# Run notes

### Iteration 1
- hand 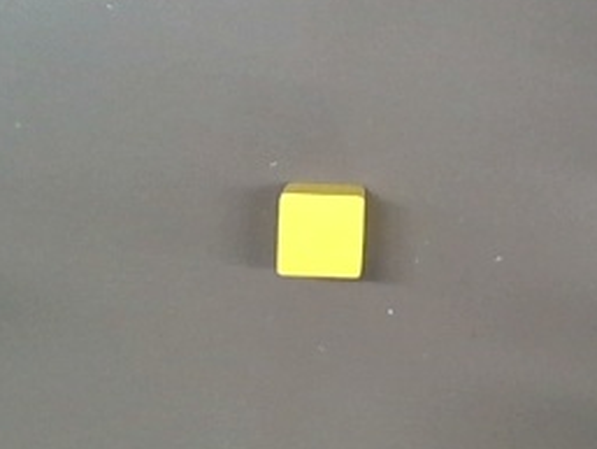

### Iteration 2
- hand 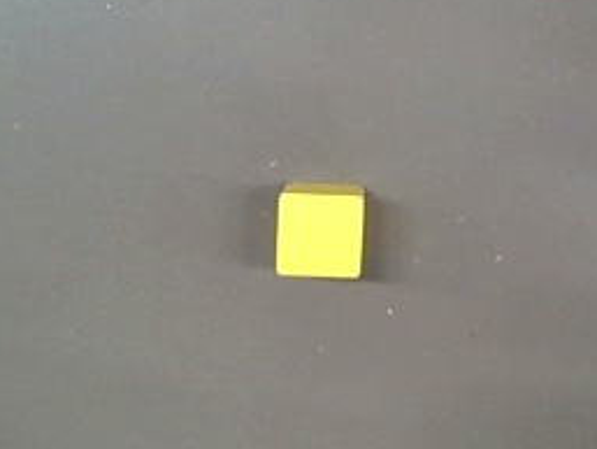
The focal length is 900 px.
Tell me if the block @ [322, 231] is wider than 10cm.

No

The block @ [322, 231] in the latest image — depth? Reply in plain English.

The depth is 52.6cm.

